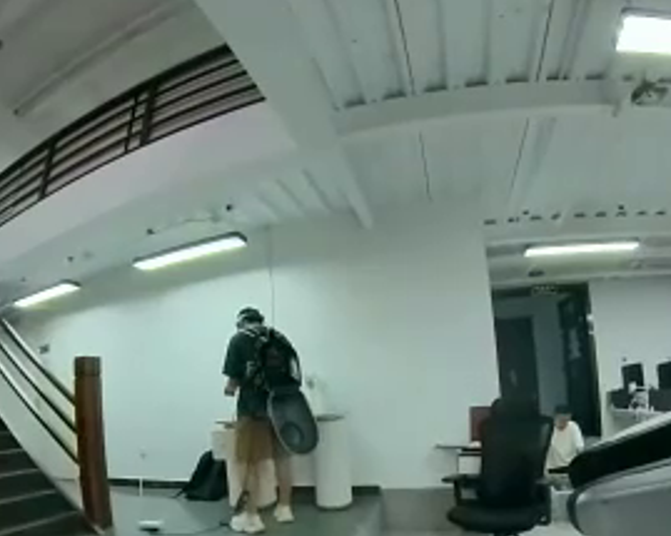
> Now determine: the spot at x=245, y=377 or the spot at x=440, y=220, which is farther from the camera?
The spot at x=440, y=220 is the farther one.
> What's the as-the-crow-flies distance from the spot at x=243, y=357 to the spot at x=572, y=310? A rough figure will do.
Around 17 feet.
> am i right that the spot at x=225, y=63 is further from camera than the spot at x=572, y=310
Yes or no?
no
